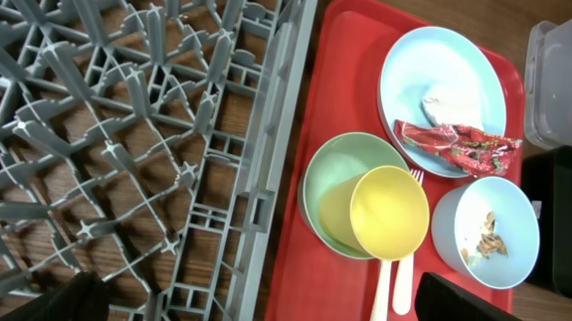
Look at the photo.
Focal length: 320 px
How far to the side of the end effector does the plate at <435, 58> lie in cm? Tell me briefly.

From here, 21.9 cm to the right.

Please give the horizontal and the vertical move that line up the jaws with the thin white utensil at <402, 296>. [cm] Tell me briefly.

15.2 cm to the right and 19.8 cm down, then it's aligned.

Work out how far left or right the yellow cup at <373, 208> is from the claw. [cm] Tell me briefly.

Maybe 11.1 cm to the right.

In the direction the gripper is pointing, how far off is the red tray at <324, 282> in cm? Tell me briefly.

17.9 cm ahead.

Give the up/down error between the gripper's forward axis and the plate at <435, 58>, measured in the wrist camera view. [cm] Tell me briefly.

That's 2.7 cm up, gripper frame.

how far left-right is the red tray at <324, 282> relative to the hand
[cm] Tell me briefly.

6.5 cm to the right to line up with the red tray at <324, 282>.

how far from the small red crinkled snack wrapper at <478, 152> are the gripper tips right now
[cm] Tell me briefly.

Around 36.9 cm to the small red crinkled snack wrapper at <478, 152>.

